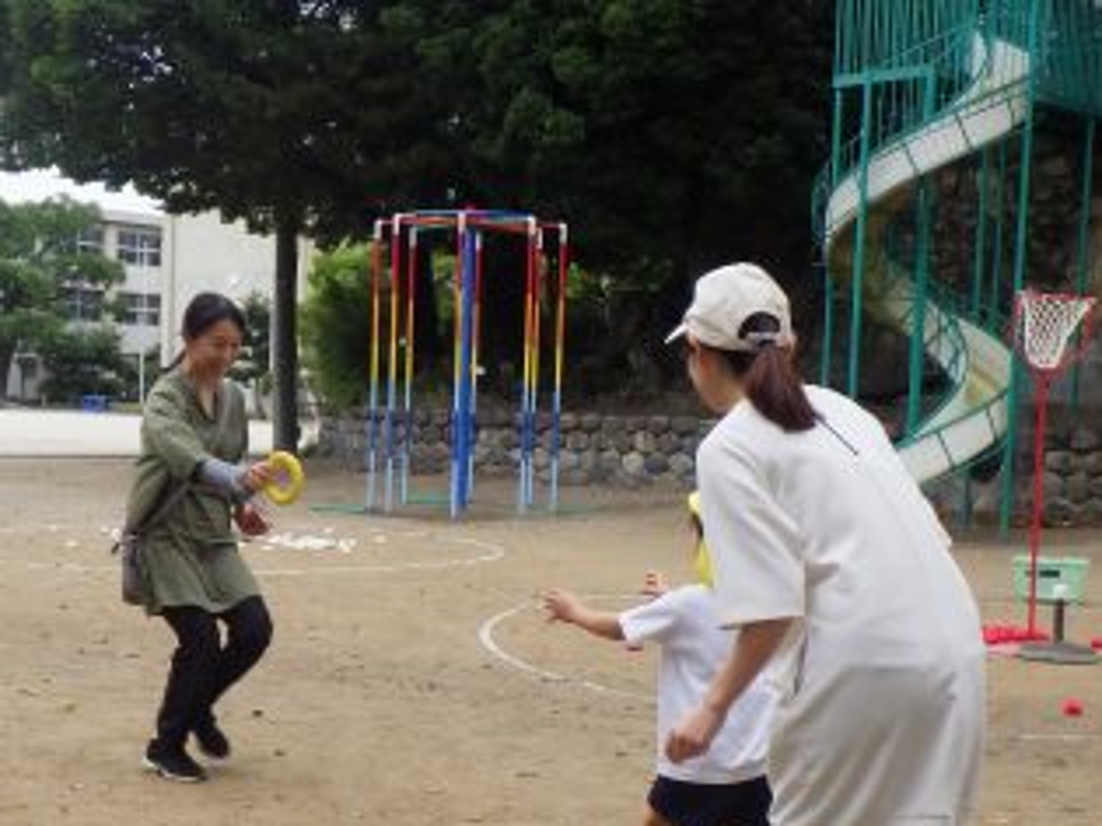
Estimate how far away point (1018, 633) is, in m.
10.60
